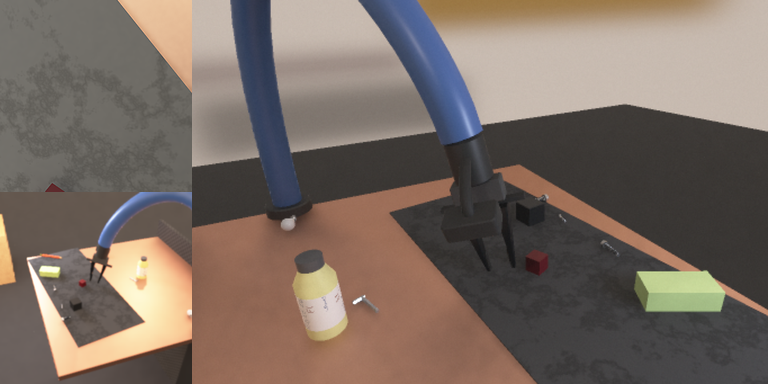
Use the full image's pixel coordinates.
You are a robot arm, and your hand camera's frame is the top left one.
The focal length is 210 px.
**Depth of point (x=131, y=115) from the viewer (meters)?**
0.127 m

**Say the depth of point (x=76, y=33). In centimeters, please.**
12.7 cm

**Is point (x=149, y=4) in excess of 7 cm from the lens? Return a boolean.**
true

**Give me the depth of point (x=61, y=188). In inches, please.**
6.0 in

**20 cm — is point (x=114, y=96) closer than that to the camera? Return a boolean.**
true

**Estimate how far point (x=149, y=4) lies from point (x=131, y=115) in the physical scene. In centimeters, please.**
6.3 cm

